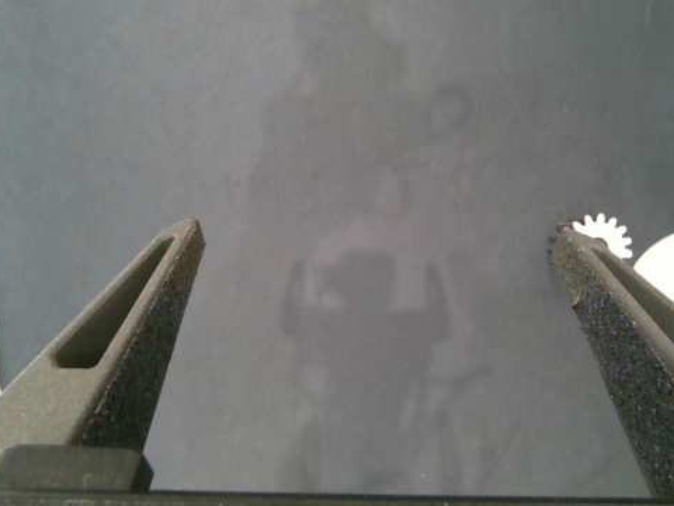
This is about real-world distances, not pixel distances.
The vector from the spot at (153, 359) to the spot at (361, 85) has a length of thirty-three centimetres.
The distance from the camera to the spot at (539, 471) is thirty-seven centimetres.
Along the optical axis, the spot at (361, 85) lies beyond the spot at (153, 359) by twenty-eight centimetres.
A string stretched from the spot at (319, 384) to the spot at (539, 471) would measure twenty centimetres.
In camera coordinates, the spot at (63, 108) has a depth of thirty-eight centimetres.
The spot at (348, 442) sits thirty-eight centimetres from the camera.
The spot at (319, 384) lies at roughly thirty-eight centimetres from the camera.
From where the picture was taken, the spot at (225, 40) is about thirty-eight centimetres away.
